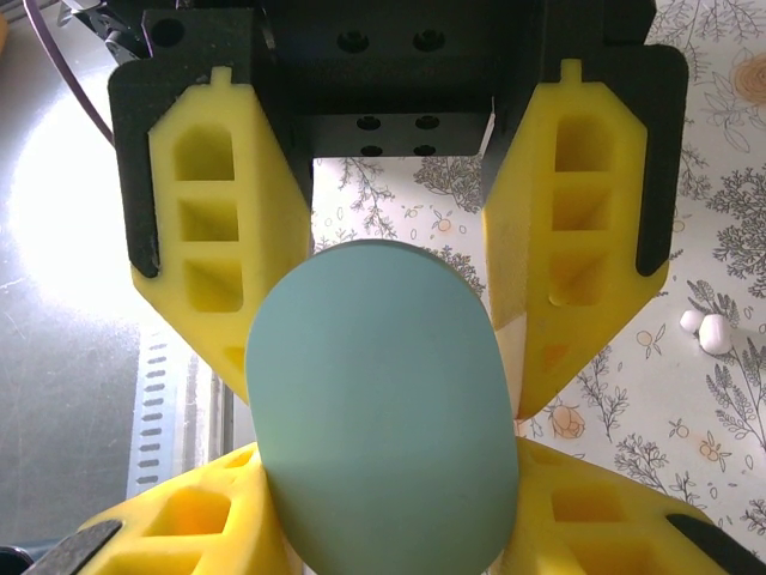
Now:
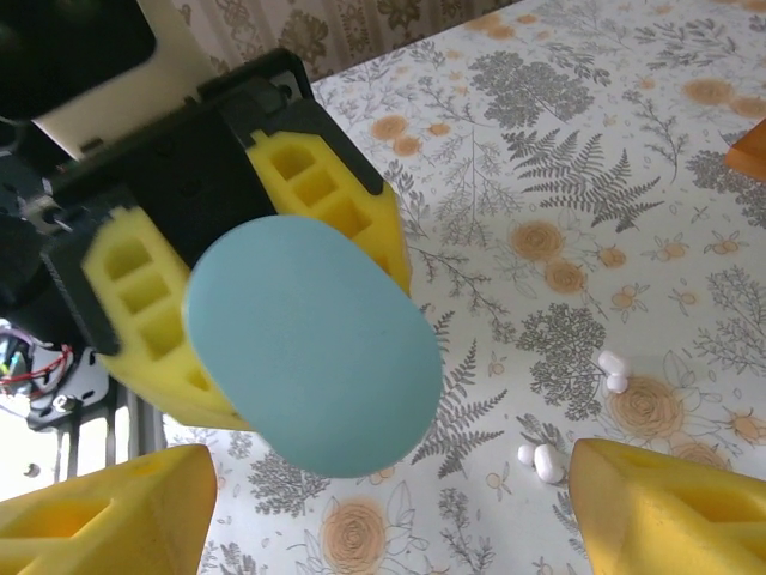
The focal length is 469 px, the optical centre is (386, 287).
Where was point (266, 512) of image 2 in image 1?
hidden
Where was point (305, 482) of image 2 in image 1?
hidden
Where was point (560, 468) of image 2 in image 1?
[729, 342]
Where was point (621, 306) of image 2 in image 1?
out of view
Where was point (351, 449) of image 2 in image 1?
moved
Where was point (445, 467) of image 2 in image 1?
hidden
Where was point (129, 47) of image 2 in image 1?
moved
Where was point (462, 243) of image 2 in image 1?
hidden
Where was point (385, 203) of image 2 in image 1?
moved
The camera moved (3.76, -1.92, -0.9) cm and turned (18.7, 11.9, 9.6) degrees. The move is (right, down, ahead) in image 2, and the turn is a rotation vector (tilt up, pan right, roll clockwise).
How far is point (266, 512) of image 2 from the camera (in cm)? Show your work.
Match in image 1: hidden, so can't triangulate
Depth ≈ 29.6 cm
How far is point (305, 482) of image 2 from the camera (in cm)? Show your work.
Match in image 1: hidden, so can't triangulate
Depth ≈ 30.3 cm
